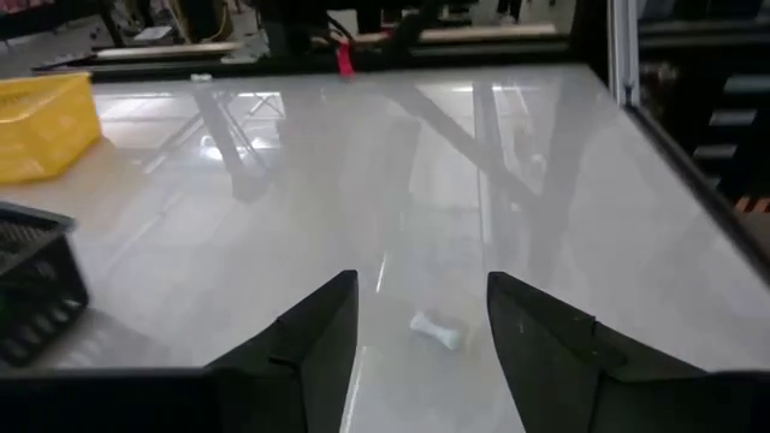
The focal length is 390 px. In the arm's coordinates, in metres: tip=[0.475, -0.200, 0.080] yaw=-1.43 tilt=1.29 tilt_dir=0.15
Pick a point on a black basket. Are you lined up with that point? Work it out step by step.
Black basket: at (43, 296)
Going straight down, the gripper lands at: (418, 418)
Offset right in the picture ≈ -0.174 m
Offset up in the picture ≈ 0.048 m
Picture right, in the arm's axes = (cos(yaw), sin(yaw)) = (cos(-1.43), sin(-1.43)) = (0.140, -0.990)
Picture up, in the arm's axes = (-sin(yaw), cos(yaw)) = (0.990, 0.140)
Move = offset right × picture right + offset up × picture up = -0.174 × (0.140, -0.990) + 0.048 × (0.990, 0.140) = (0.023, 0.179) m
Target = tip + move = (0.475, -0.200) + (0.023, 0.179) = (0.498, -0.021) m
Distance to move = √(0.023² + 0.179²) = 0.180 m
Lined up (within 0.02 m)? 0.180 ≥ 0.02, so no
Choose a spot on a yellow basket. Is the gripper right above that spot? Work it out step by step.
Yellow basket: at (49, 119)
Going straight down, the gripper lands at: (418, 418)
Offset right in the picture ≈ -0.294 m
Offset up in the picture ≈ 0.230 m
Picture right, in the arm's axes = (cos(yaw), sin(yaw)) = (cos(-1.43), sin(-1.43)) = (0.140, -0.990)
Picture up, in the arm's axes = (-sin(yaw), cos(yaw)) = (0.990, 0.140)
Move = offset right × picture right + offset up × picture up = -0.294 × (0.140, -0.990) + 0.230 × (0.990, 0.140) = (0.187, 0.323) m
Target = tip + move = (0.475, -0.200) + (0.187, 0.323) = (0.662, 0.123) m
Distance to move = √(0.187² + 0.323²) = 0.373 m
Lined up (within 0.02 m)? 0.373 ≥ 0.02, so no
